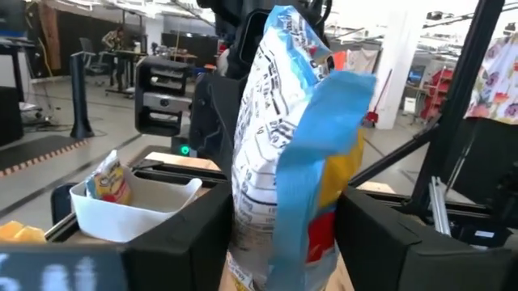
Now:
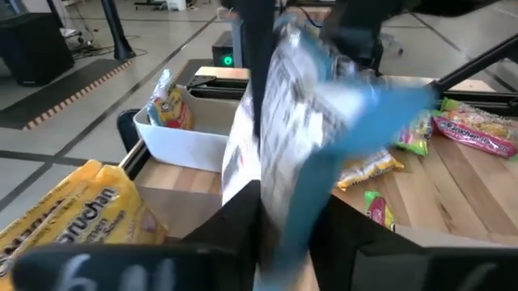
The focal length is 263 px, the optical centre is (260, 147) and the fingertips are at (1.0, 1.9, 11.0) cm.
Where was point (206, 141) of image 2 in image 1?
[137, 216]
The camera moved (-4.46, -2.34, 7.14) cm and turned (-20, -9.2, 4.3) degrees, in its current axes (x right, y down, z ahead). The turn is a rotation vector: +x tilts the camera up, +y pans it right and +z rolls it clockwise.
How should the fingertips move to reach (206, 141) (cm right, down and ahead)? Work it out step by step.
Same point in image 1: (137, 216)
Lens distortion: small, but the point shifts too little to triangulate reliably
Depth by eye ~ 36.1 cm
Right of the camera = (x - centre x) * depth / focal length = (206 - 260) * 36.1 / 263 = -7.4 cm
Down from the camera = (y - centre y) * depth / focal length = (141 - 147) * 36.1 / 263 = -0.8 cm
From the fingertips = (right, down, depth) - fingertips = (-7.4, -0.8, 36.1) - (1.0, 1.9, 11.0) = (-8.4, -2.7, 25.1) cm
Between the fingers? no
